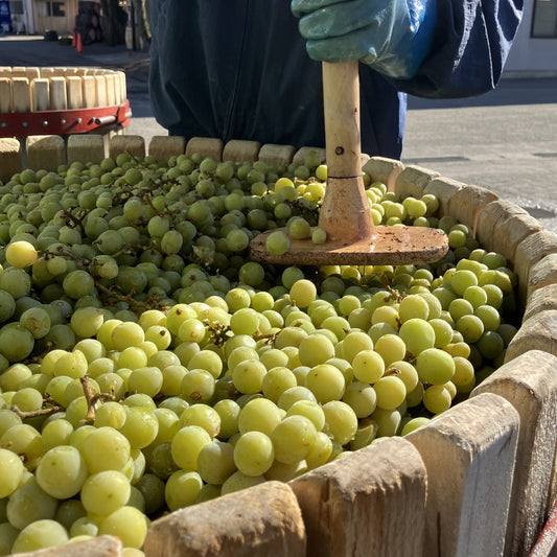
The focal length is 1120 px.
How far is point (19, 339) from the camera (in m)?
0.59
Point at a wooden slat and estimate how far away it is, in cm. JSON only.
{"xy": [232, 526], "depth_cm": 39.1}
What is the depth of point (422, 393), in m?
0.58
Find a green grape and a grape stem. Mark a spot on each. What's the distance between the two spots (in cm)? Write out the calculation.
Green grape: pixel (40, 536), depth ~ 41.6 cm
Grape stem: pixel (92, 400), depth ~ 49.1 cm
Offset across the image ~ 4.3 cm
Depth offset = 49.1 - 41.6 = 7.5 cm
Straight-line distance = sqrt(offset across the image**2 + depth offset**2) = sqrt(4.3**2 + 7.5**2) = 8.6 cm
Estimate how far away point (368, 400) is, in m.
0.54
